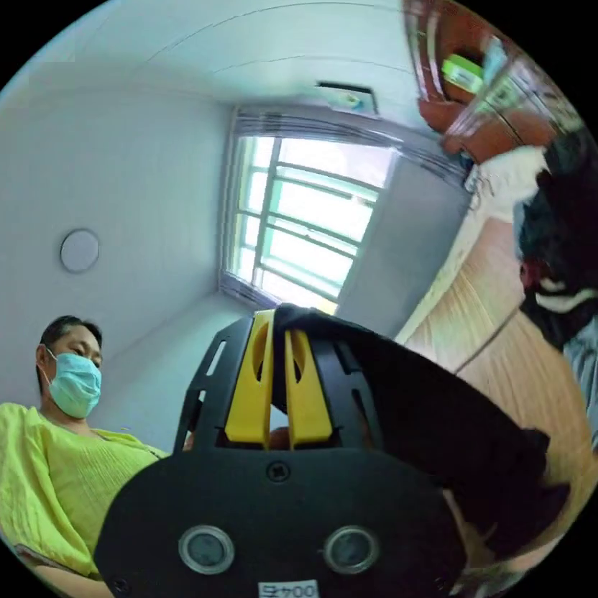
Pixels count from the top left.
Question: Does point 204,178 or point 136,179 sit farther from the camera?
(a) point 136,179 (b) point 204,178
Answer: b

Question: Distance of point 284,162 from the lens?
(a) 0.99 meters (b) 1.97 meters
Answer: b

Question: Estimate how far from the lens point 412,170 is.
(a) 0.71 meters (b) 0.50 meters (c) 1.02 meters (d) 1.45 meters
Answer: d

Question: Point 433,277 and point 412,170: distance?
(a) 1.02 meters (b) 2.94 meters (c) 1.73 meters (d) 0.60 meters
Answer: a

